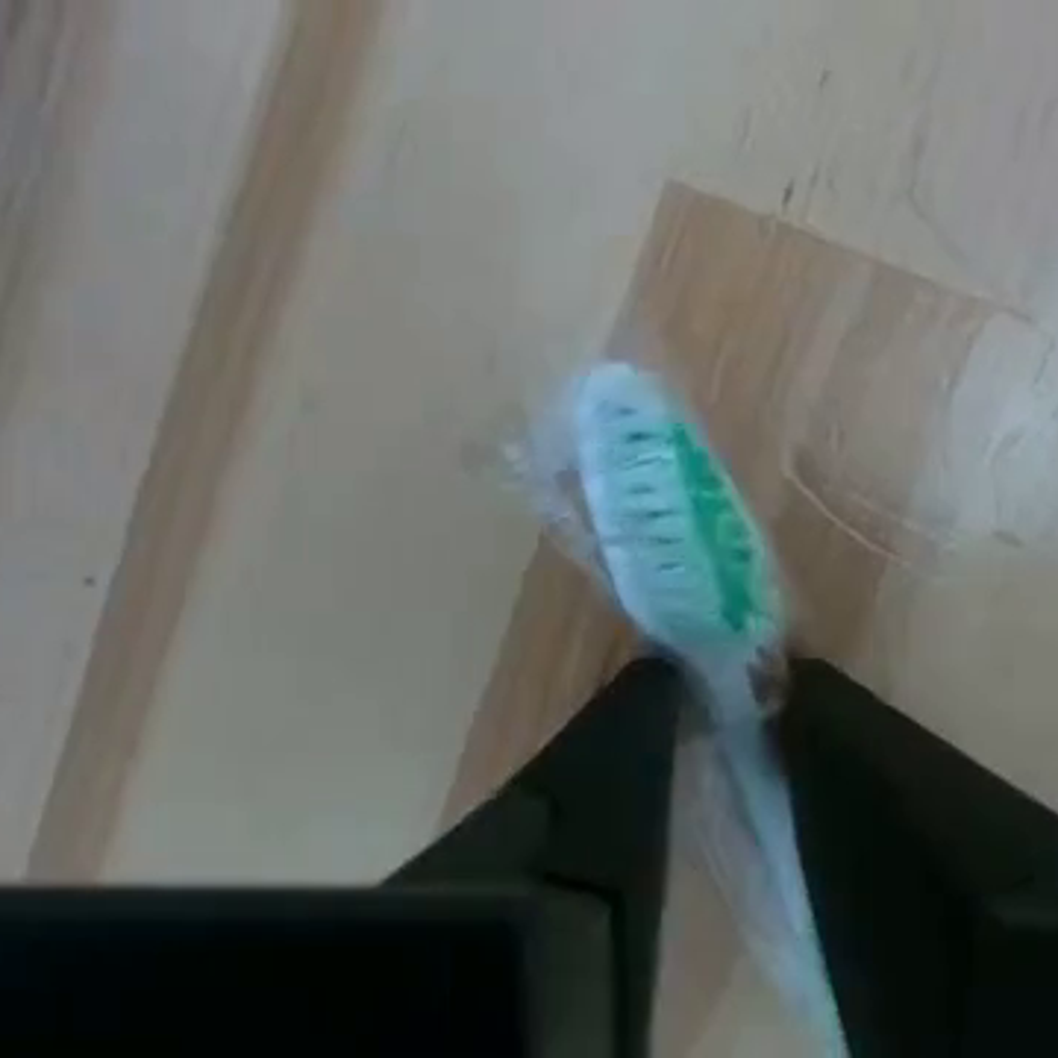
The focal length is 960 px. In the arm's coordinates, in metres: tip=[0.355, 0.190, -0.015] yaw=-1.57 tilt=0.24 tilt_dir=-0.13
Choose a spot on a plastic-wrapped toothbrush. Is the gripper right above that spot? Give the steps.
Plastic-wrapped toothbrush: pixel (683, 530)
Where the gripper would land: (729, 694)
Gap right in the picture ≈ -0.007 m
Gap up in the picture ≈ 0.020 m
Picture right, in the arm's axes = (cos(yaw), sin(yaw)) = (cos(-1.57), sin(-1.57)) = (0.001, -1.000)
Picture up, in the arm's axes = (-sin(yaw), cos(yaw)) = (1.000, 0.001)
Move = gap right * picture right + gap up * picture up = -0.007 * (0.001, -1.000) + 0.020 * (1.000, 0.001) = (0.020, 0.007) m
New position = tip + move = (0.355, 0.190) + (0.020, 0.007) = (0.375, 0.197) m
Length of the move = sqrt(0.020^2 + 0.007^2) = 0.021 m
Lined up (within 0.02 m)? 0.021 >= 0.02, so no
